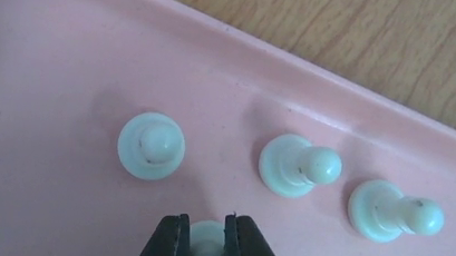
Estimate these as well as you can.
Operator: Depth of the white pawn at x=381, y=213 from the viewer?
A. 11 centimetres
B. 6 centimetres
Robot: A
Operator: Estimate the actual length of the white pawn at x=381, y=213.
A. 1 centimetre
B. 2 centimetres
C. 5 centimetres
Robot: B
